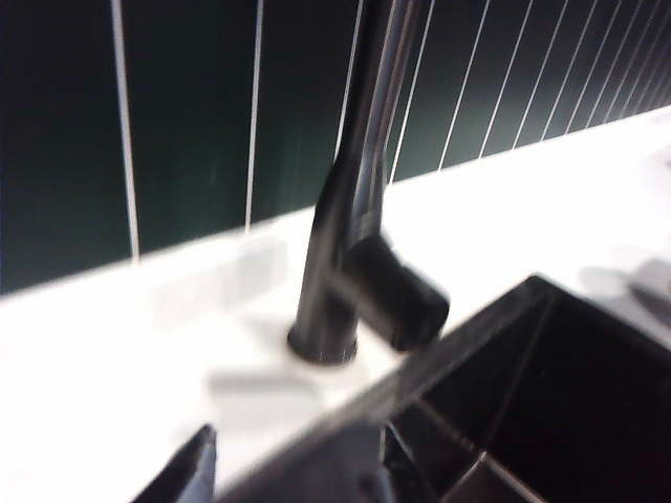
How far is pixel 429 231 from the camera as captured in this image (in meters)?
0.492

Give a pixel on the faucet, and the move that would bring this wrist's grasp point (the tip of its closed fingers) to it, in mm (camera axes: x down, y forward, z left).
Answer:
(341,262), offset (-32, 170, -7)

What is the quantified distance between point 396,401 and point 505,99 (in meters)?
0.362

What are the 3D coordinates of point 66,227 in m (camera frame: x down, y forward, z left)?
(-0.013, 0.243, 0.141)

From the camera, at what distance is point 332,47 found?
0.308 meters

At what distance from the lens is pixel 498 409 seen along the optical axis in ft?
1.562

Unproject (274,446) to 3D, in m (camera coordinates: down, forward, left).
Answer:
(0.104, 0.256, 0.038)

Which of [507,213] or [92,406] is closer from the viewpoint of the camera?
[92,406]

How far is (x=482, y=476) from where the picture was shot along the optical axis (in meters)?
0.494

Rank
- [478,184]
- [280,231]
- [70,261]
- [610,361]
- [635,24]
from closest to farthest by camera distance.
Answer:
[70,261]
[280,231]
[610,361]
[478,184]
[635,24]

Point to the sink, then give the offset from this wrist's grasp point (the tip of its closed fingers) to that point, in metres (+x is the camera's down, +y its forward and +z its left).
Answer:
(545, 356), offset (0.058, 0.343, -0.194)

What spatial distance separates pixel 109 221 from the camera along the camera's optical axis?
25.8 cm

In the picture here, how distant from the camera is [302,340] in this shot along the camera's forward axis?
0.310 meters

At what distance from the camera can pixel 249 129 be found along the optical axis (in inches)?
11.52

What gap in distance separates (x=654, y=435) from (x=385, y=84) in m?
0.366

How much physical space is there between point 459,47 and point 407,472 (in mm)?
397

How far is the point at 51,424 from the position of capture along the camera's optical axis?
9.66 inches

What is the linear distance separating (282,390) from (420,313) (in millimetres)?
107

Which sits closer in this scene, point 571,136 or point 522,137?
point 522,137
